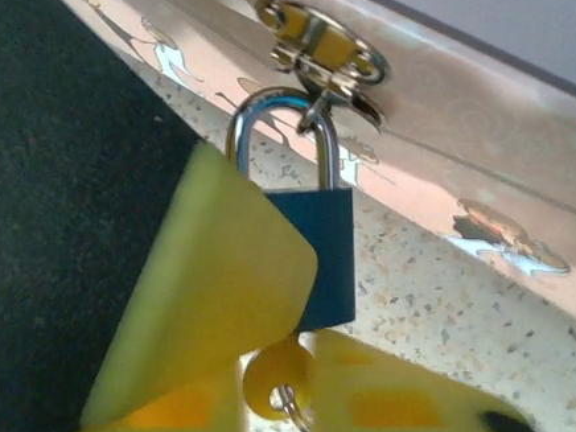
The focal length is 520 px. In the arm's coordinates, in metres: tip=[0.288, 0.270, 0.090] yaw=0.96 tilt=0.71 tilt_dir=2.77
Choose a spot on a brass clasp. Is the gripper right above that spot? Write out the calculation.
Brass clasp: at (320, 54)
Where the gripper would land: (277, 357)
Gap right in the image ≈ 0.011 m
Gap up in the image ≈ 0.048 m
Image right, in the arm's axes = (cos(yaw), sin(yaw)) = (cos(0.96), sin(0.96)) = (0.574, 0.819)
Image up, in the arm's axes = (-sin(yaw), cos(yaw)) = (-0.819, 0.574)
Move = gap right · image right + gap up · image up = 0.011 · (0.574, 0.819) + 0.048 · (-0.819, 0.574) = (-0.033, 0.037) m
New position = tip + move = (0.288, 0.270) + (-0.033, 0.037) = (0.255, 0.307) m
Length of the move = √((-0.033)² + 0.037²) = 0.050 m
Lined up (within 0.02 m)? 0.050 ≥ 0.02, so no
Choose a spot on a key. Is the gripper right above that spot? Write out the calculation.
Key: at (274, 377)
Where the gripper would land: (277, 357)
Gap right in the image ≈ 0.000 m
Gap up in the image ≈ -0.003 m
Image right, in the arm's axes = (cos(yaw), sin(yaw)) = (cos(0.96), sin(0.96)) = (0.574, 0.819)
Image up, in the arm's axes = (-sin(yaw), cos(yaw)) = (-0.819, 0.574)
Move = gap right · image right + gap up · image up = 0.000 · (0.574, 0.819) + (-0.003) · (-0.819, 0.574) = (0.002, -0.002) m
New position = tip + move = (0.288, 0.270) + (0.002, -0.002) = (0.290, 0.268) m
Length of the move = √(0.002² + (-0.002)²) = 0.003 m
Lined up (within 0.02 m)? 0.003 < 0.02, so yes
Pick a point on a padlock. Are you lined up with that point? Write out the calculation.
Padlock: at (323, 241)
Where the gripper would land: (277, 357)
Gap right in the image ≈ 0.009 m
Gap up in the image ≈ 0.020 m
Image right, in the arm's axes = (cos(yaw), sin(yaw)) = (cos(0.96), sin(0.96)) = (0.574, 0.819)
Image up, in the arm's axes = (-sin(yaw), cos(yaw)) = (-0.819, 0.574)
Move = gap right · image right + gap up · image up = 0.009 · (0.574, 0.819) + 0.020 · (-0.819, 0.574) = (-0.011, 0.019) m
New position = tip + move = (0.288, 0.270) + (-0.011, 0.019) = (0.277, 0.289) m
Length of the move = √((-0.011)² + 0.019²) = 0.022 m
Lined up (within 0.02 m)? 0.022 ≥ 0.02, so no
